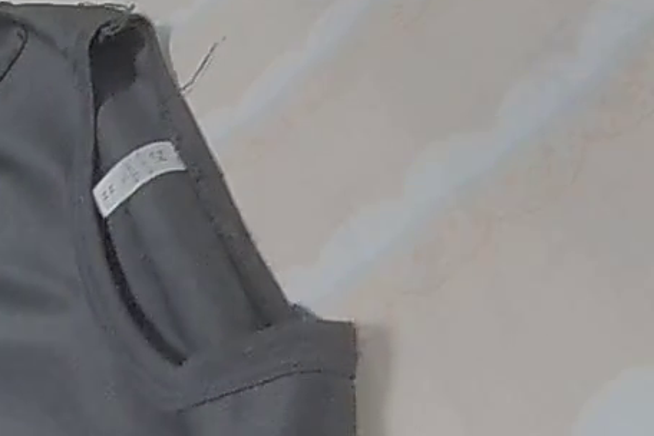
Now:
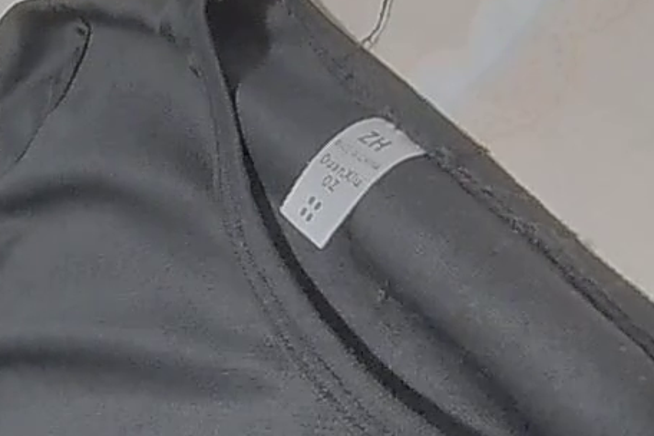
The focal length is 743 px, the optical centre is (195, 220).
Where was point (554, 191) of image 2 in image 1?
[250, 206]
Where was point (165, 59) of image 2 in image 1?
[65, 73]
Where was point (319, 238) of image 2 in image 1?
[106, 211]
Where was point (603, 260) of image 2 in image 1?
[260, 251]
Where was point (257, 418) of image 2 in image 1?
[56, 325]
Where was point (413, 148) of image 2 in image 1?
[179, 164]
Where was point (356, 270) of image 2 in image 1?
[131, 236]
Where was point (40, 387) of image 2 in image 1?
out of view
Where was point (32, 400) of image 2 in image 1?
out of view
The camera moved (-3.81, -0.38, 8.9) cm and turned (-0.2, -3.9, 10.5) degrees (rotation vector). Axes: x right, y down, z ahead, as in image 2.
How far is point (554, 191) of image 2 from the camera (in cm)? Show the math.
In image 1: (250, 206)
Lens distortion: too large to triangulate
Depth ≈ 13.5 cm
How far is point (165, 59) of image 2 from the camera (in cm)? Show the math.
In image 1: (65, 73)
Lens distortion: small
Corrected for the turn = (65, 73) rotated by (0.2, 3.9, -10.5) degrees = (92, 93)
Shift in x = 92 - 165 = -73 px
Pixels from centre = 92 - 195 = -103 px
Depth = (focal length × move right - pixels from centre × move ahead) / shift = (743 × (-3.81) - (-103) × 8.9) / (-73) = (-2830.83 - (-916.7)) / (-73) = -1914.13 / (-73) = 26.2 cm
